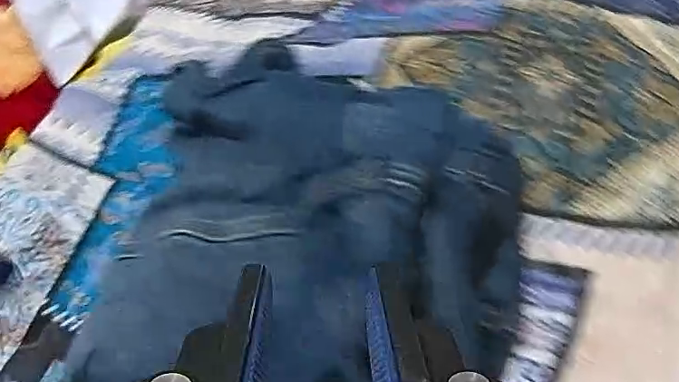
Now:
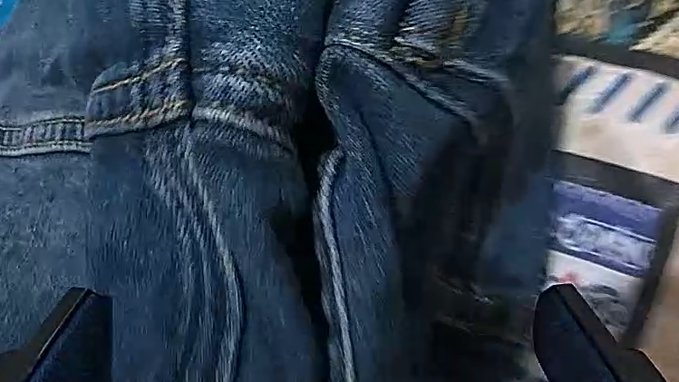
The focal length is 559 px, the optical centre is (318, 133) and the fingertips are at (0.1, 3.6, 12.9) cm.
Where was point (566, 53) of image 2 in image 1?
[526, 212]
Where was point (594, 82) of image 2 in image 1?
[539, 225]
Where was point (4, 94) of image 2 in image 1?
[194, 210]
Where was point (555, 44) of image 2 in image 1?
[521, 208]
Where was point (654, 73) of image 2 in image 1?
[571, 221]
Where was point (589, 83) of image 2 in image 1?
[537, 226]
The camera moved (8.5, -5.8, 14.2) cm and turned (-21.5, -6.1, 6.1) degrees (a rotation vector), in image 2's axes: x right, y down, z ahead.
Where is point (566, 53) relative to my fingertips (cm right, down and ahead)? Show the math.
In image 1: (526, 212)
Lens distortion: too large to triangulate
Depth ≈ 14.0 cm
Right of the camera ≈ 6.7 cm
Down from the camera ≈ -2.2 cm
Offset = (right, down, depth) − fingertips = (6.7, -2.2, 14.0) − (0.1, 3.6, 12.9) = (6.6, -5.8, 1.1) cm
Would the fingertips close on that exact spot? no
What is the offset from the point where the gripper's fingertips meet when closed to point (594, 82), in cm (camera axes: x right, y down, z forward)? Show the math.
In image 1: (539, 225)
Lens distortion: too large to triangulate
Depth ≈ 13.5 cm
Right of the camera ≈ 7.3 cm
Down from the camera ≈ -1.4 cm
Offset = (right, down, depth) − fingertips = (7.3, -1.4, 13.5) − (0.1, 3.6, 12.9) = (7.2, -5.0, 0.6) cm
Would the fingertips close on that exact spot? no
